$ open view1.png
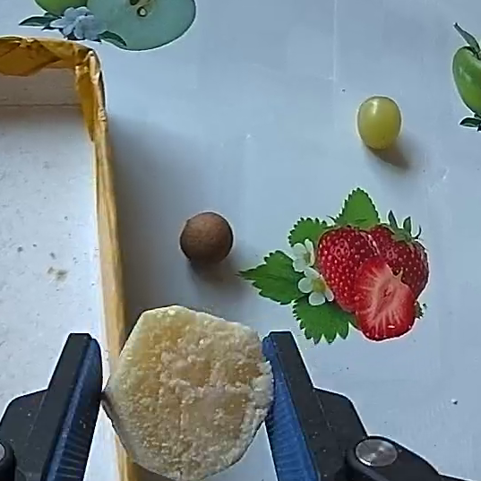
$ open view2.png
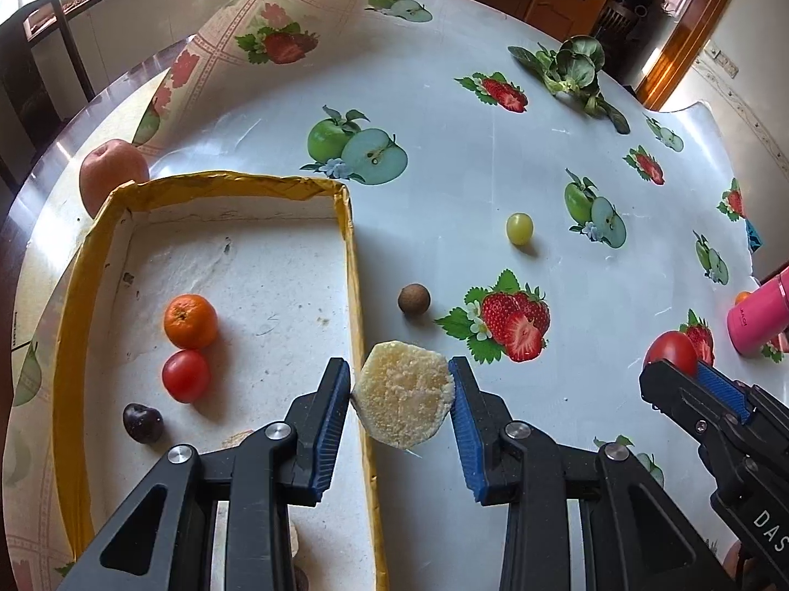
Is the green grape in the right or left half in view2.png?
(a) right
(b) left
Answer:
a
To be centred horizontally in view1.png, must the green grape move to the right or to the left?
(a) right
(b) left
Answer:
b
